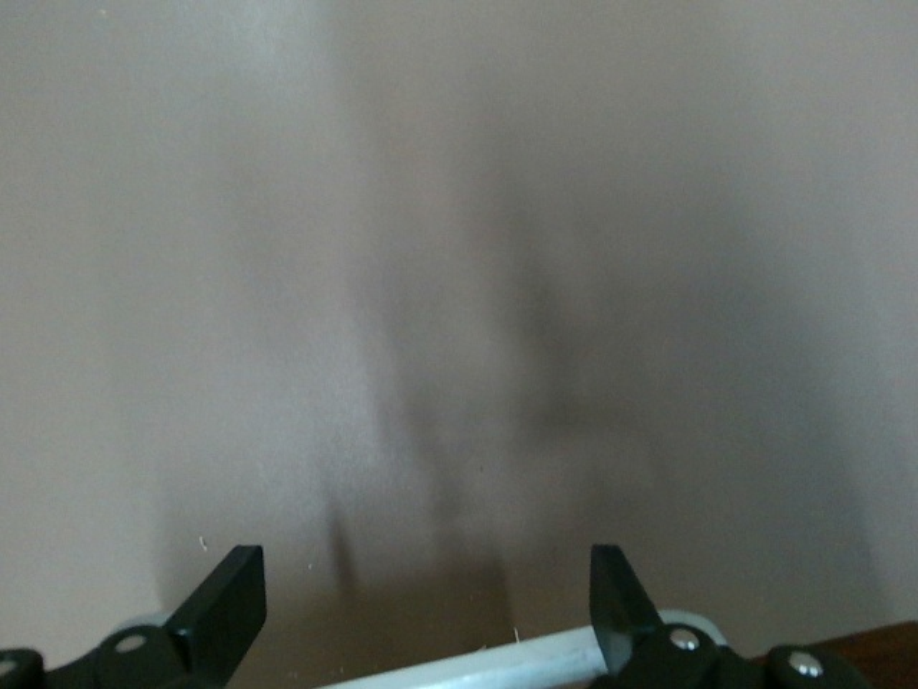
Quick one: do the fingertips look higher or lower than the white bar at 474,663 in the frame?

higher

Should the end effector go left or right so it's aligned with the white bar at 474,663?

right

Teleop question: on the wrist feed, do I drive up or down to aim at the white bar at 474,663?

down

